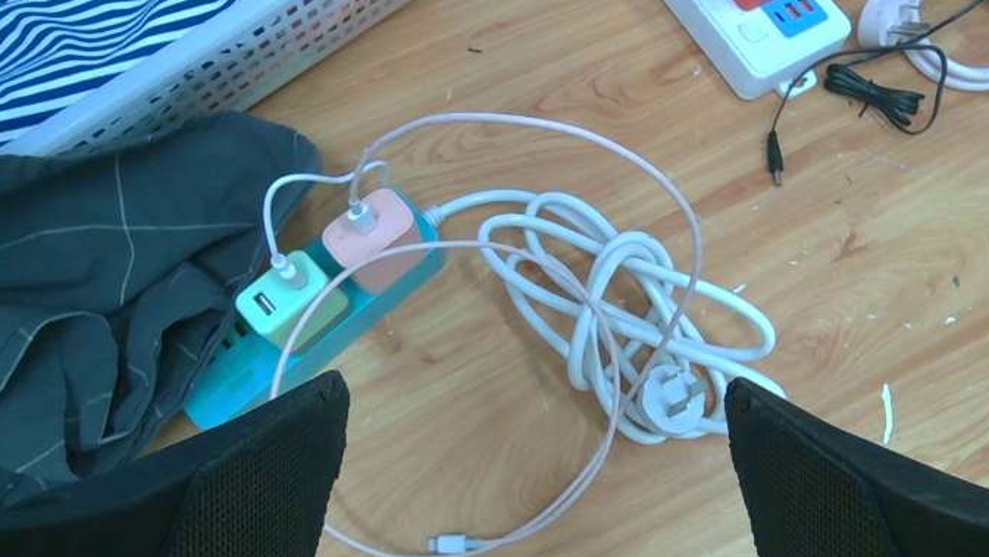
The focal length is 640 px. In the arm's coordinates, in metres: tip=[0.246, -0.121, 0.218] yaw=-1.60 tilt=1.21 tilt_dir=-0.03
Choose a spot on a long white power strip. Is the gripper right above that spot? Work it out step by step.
Long white power strip: pixel (764, 41)
Going straight down, the gripper lands at: (534, 460)
Offset right in the picture ≈ 0.138 m
Offset up in the picture ≈ 0.251 m
Picture right, in the arm's axes = (cos(yaw), sin(yaw)) = (cos(-1.60), sin(-1.60)) = (-0.029, -1.000)
Picture up, in the arm's axes = (-sin(yaw), cos(yaw)) = (1.000, -0.029)
Move = offset right · picture right + offset up · picture up = 0.138 · (-0.029, -1.000) + 0.251 · (1.000, -0.029) = (0.247, -0.145) m
Target = tip + move = (0.246, -0.121) + (0.247, -0.145) = (0.493, -0.266) m
Distance to move = √(0.247² + (-0.145)²) = 0.286 m
Lined up (within 0.02 m)? 0.286 ≥ 0.02, so no
